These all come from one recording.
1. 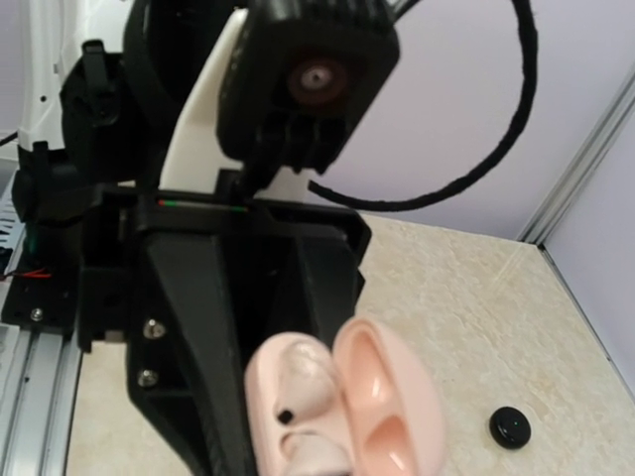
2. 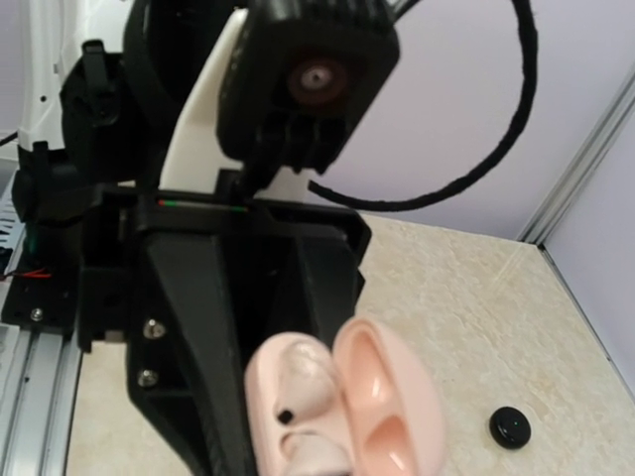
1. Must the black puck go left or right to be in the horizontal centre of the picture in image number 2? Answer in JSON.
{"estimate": "left"}
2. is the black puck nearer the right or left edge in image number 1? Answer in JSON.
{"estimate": "right"}
